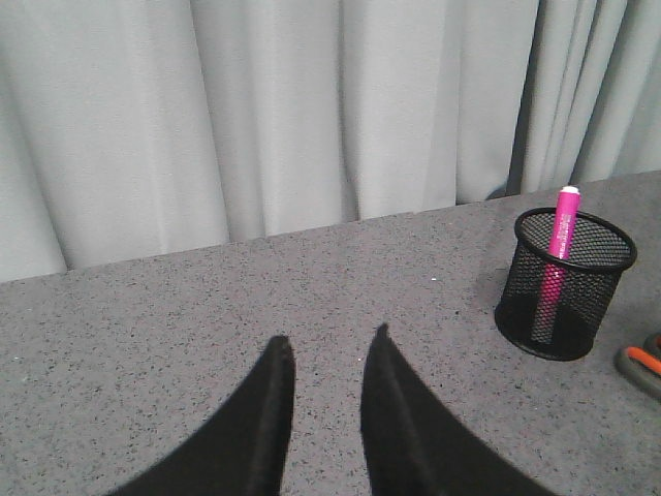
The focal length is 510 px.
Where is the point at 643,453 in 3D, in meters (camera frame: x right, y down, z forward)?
(0.212, 0.153, 0.347)

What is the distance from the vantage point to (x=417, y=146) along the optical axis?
1.864ft

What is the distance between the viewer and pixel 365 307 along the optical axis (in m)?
0.469

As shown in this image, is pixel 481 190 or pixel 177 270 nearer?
pixel 177 270

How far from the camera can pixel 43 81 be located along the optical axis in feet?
1.433

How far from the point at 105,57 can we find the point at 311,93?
0.607ft

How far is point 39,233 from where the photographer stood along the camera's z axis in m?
0.480

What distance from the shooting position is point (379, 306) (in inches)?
18.52

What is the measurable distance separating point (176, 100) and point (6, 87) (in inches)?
5.42

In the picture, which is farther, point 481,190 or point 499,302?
point 481,190

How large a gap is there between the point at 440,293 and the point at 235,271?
0.202 m

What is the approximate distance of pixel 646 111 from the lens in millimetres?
704

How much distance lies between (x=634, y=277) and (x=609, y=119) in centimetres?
26.4

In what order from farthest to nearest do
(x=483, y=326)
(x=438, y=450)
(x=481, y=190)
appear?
(x=481, y=190), (x=483, y=326), (x=438, y=450)

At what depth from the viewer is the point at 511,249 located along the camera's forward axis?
556 millimetres

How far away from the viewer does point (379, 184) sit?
1.922 feet

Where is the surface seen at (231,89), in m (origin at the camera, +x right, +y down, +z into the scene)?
(-0.095, -0.131, 0.486)

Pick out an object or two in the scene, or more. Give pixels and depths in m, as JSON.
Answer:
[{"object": "pen", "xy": [561, 233], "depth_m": 0.417}]
